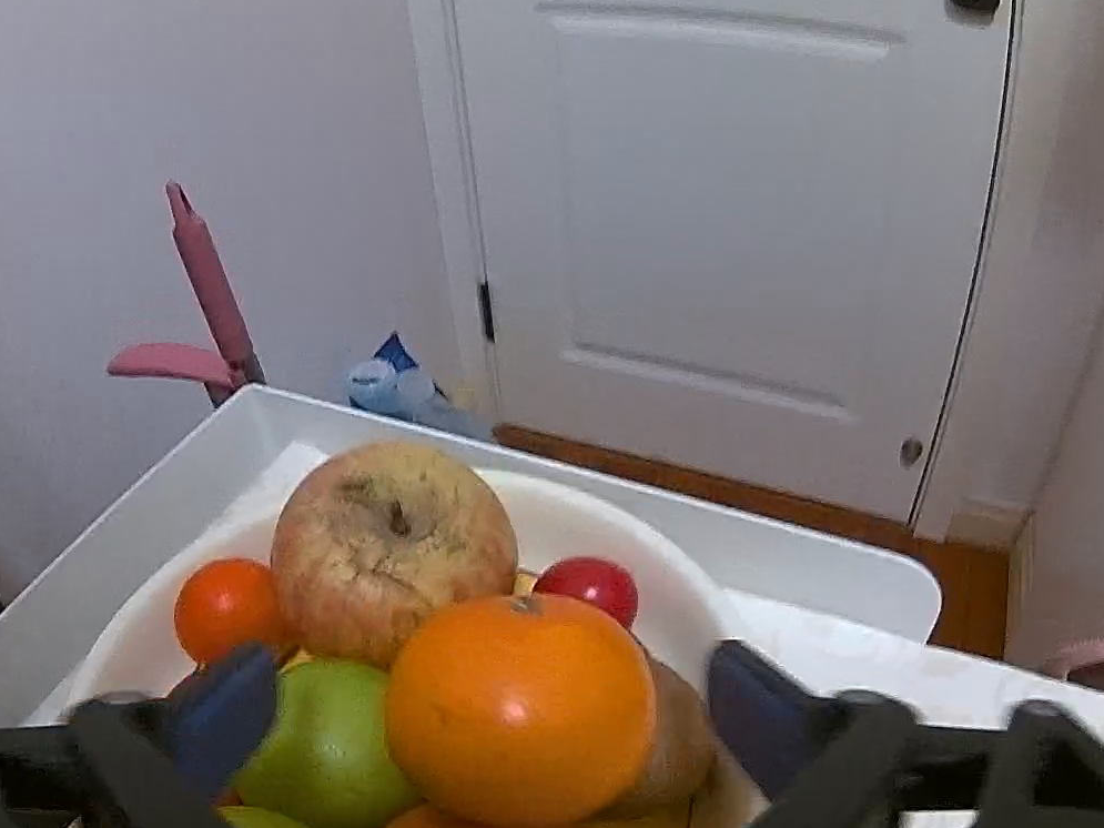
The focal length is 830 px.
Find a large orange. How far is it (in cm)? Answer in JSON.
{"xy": [520, 704], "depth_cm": 15.2}
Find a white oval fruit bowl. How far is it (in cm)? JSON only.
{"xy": [687, 614], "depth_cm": 23.4}
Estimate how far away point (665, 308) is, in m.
1.234
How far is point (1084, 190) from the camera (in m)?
0.791
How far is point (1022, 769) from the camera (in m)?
0.069
